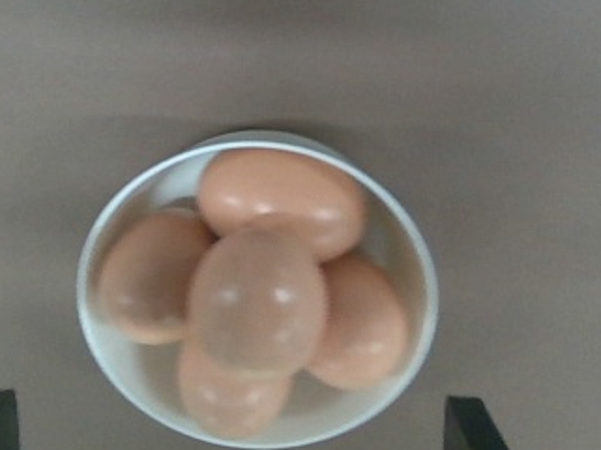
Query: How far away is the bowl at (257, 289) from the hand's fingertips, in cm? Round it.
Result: roughly 5 cm
